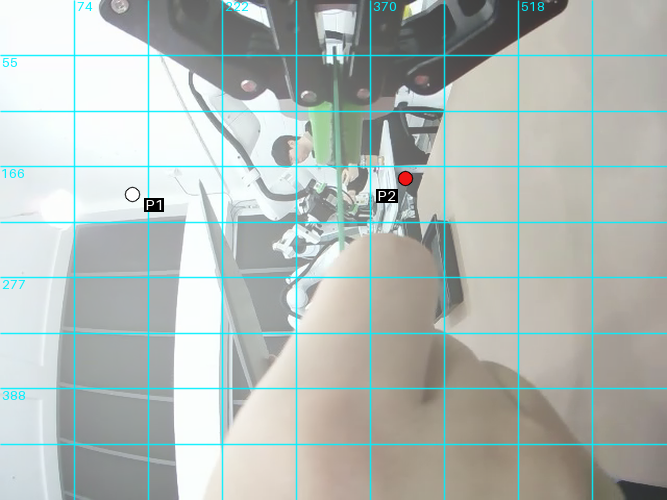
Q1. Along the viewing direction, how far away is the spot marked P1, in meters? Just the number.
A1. 4.99

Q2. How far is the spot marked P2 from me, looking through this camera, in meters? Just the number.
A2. 2.13

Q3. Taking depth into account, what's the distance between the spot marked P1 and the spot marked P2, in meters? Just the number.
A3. 4.44

